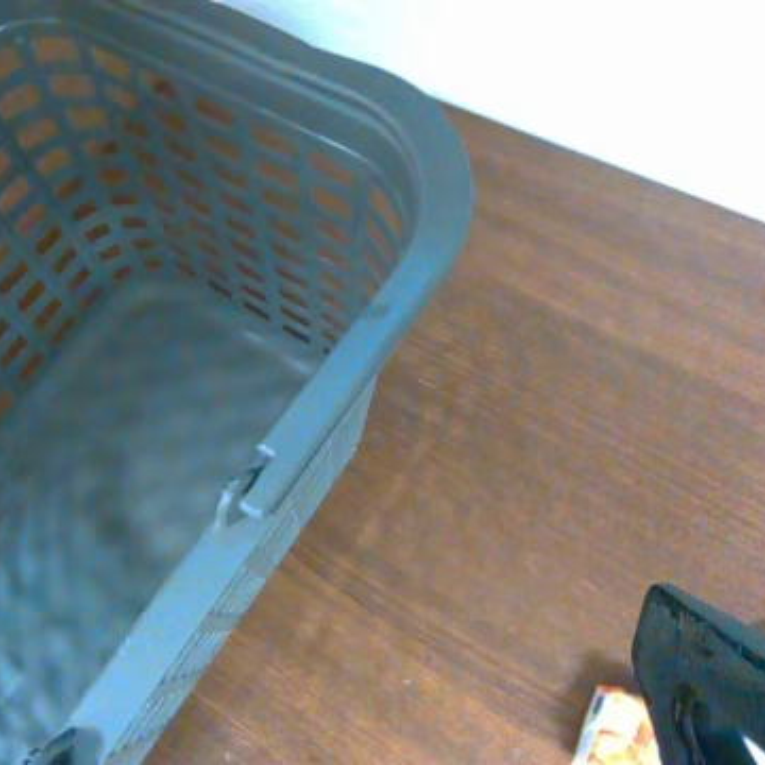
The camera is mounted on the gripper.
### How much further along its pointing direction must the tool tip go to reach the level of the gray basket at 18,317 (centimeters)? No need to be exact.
38

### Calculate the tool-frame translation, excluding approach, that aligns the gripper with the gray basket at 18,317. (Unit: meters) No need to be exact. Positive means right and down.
-0.20, 0.10

